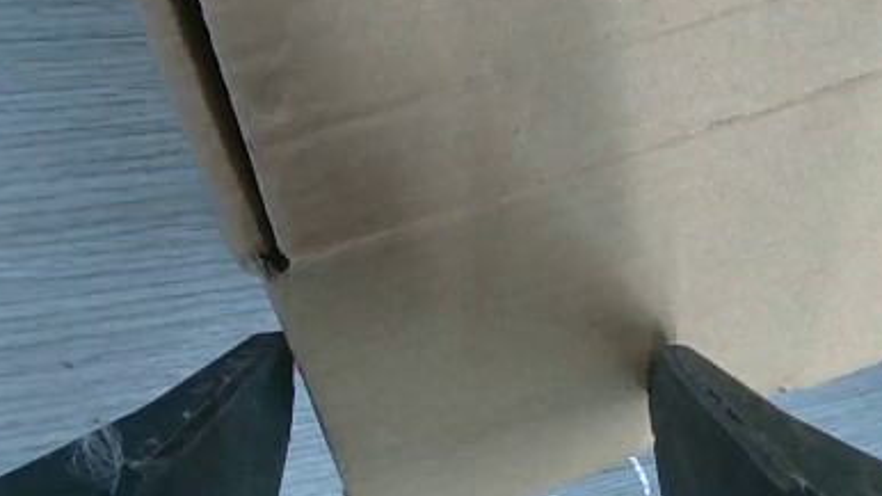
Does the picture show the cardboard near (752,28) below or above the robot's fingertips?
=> above
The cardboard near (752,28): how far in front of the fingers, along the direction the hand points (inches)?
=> 1.1
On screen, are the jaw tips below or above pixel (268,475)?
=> above
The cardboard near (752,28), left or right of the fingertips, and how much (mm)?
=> 44 right
